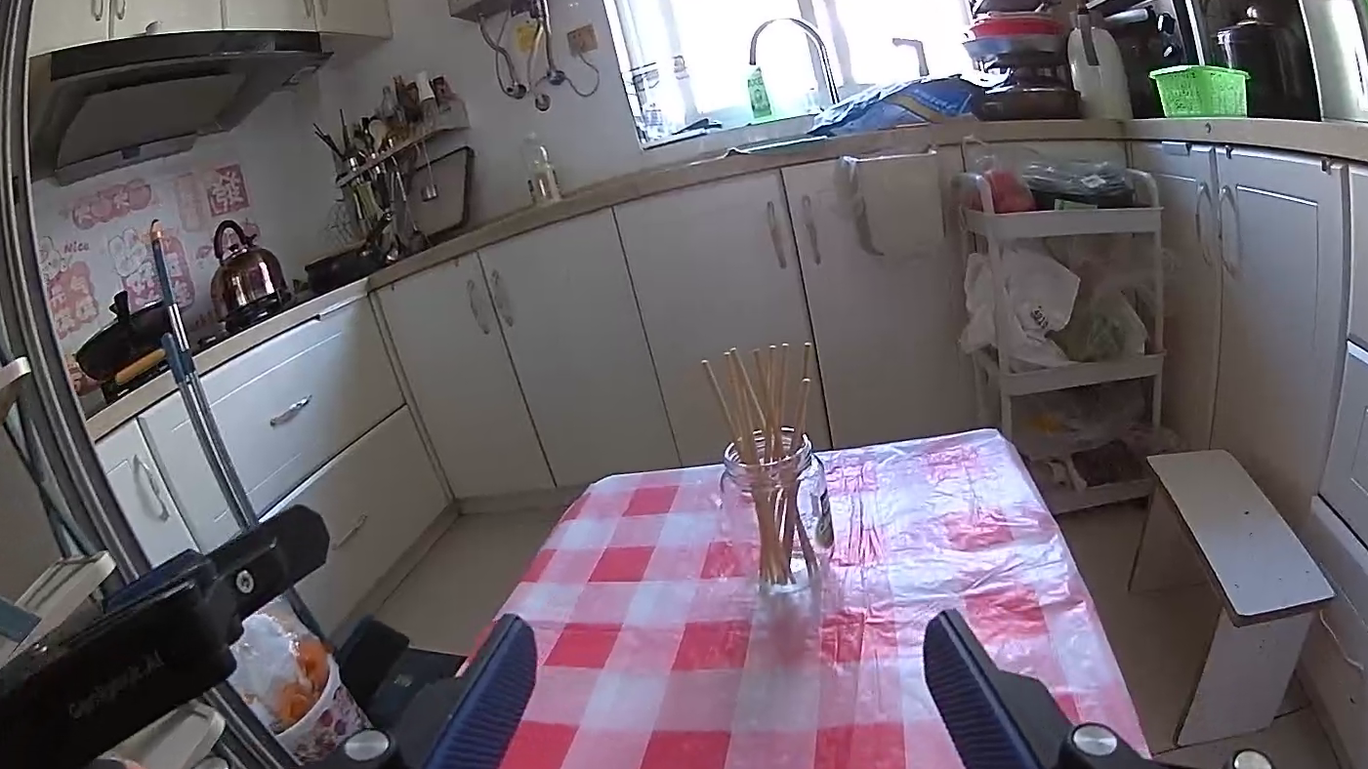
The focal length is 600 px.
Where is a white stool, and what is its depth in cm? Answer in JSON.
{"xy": [1212, 516], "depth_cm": 63.2}
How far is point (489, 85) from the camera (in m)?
1.540
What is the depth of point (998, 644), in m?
0.375
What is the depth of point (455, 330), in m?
1.413
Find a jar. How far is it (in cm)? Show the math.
Position in the image: (777, 525)
Endpoints: (764, 434), (786, 588)
Span in the image = √((786 - 764)² + (588 - 434)²) = 156 px
True span ≈ 12.7 cm
Distance from the camera = focal length · true span / span in the image = 600 · 12.7 / 156 = 48.8 cm
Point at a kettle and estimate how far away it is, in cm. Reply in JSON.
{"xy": [246, 283], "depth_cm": 118.1}
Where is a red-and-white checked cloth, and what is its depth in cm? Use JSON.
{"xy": [728, 763], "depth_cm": 34.4}
